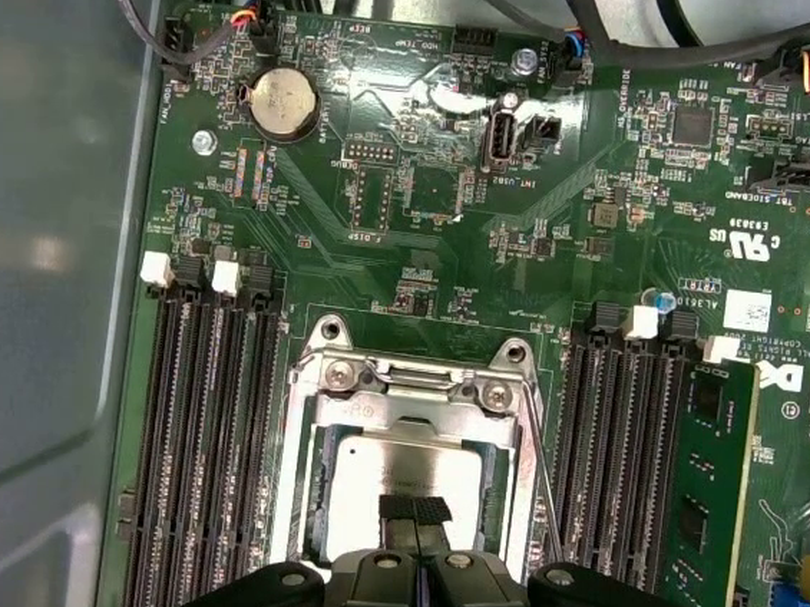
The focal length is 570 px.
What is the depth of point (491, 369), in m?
0.166
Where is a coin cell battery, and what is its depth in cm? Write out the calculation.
Pixel: (283, 104)
Edges: (267, 70), (301, 138)
Apparent span = √((301 - 267)² + (138 - 70)²) = 76 px
Real span ≈ 2.2 cm
Depth = focal length × real span / apparent span = 570 × 2.2 / 76 = 16.5 cm
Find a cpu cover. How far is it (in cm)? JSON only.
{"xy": [406, 412], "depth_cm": 16.5}
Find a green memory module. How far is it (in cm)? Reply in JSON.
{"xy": [706, 485], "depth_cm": 14.7}
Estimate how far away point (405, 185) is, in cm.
17.3
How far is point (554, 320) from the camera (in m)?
0.170
